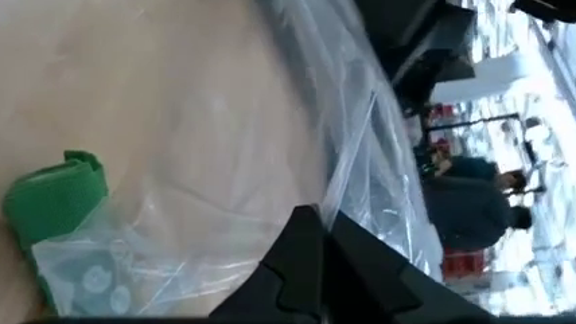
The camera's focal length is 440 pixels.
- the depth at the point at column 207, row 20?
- The camera is 0.476 metres from the point at column 207, row 20.
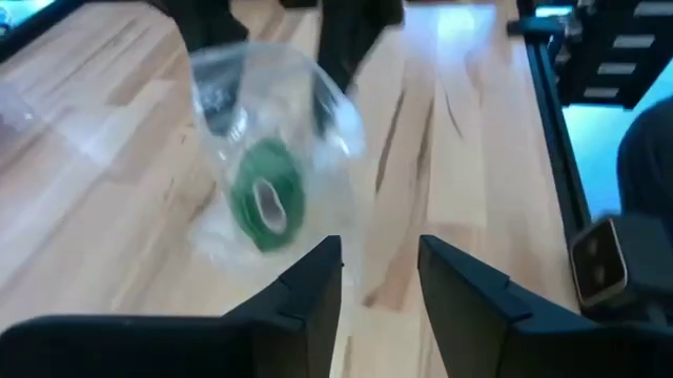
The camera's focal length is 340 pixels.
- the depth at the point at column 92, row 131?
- The camera is 0.381 metres from the point at column 92, row 131.
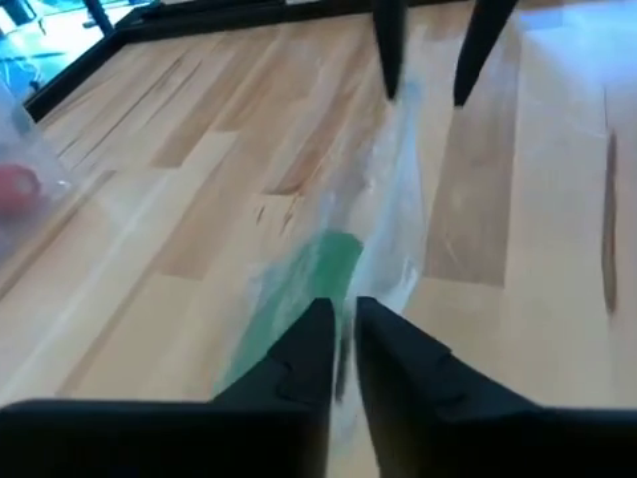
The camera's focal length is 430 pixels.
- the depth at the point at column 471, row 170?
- The camera is 0.294 metres from the point at column 471, row 170.
